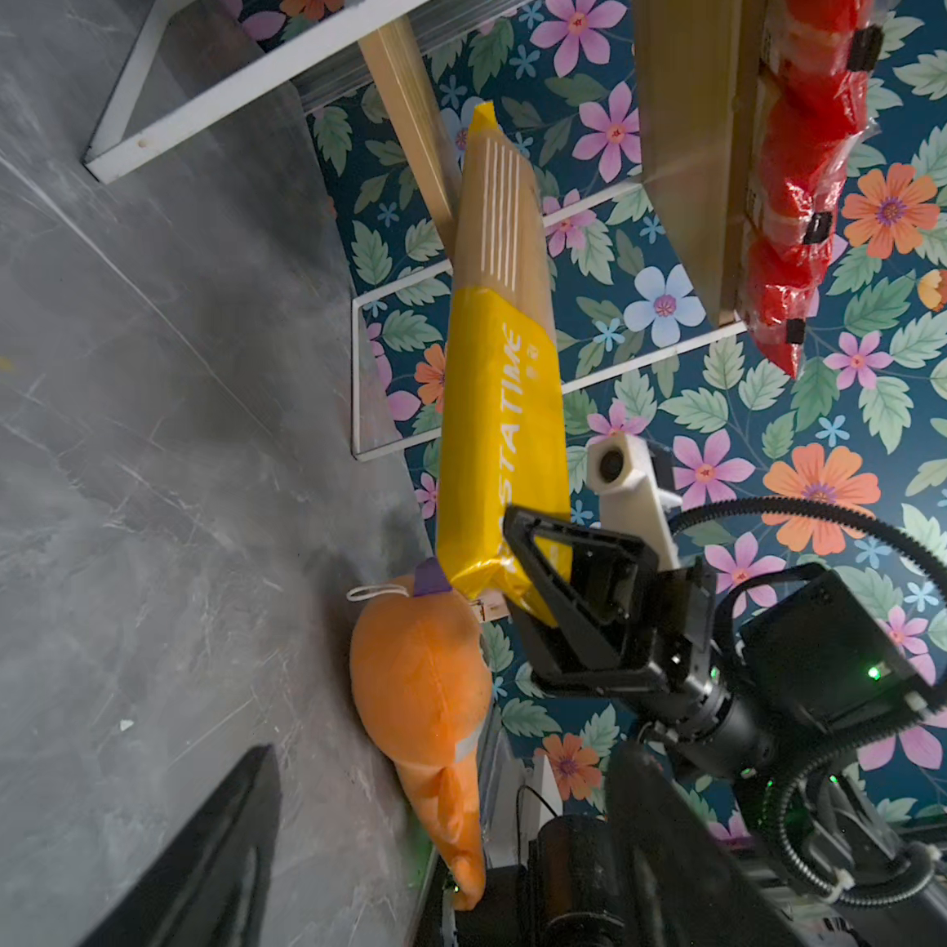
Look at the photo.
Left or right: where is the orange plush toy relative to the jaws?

left

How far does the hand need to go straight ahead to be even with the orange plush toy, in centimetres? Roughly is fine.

19 centimeters

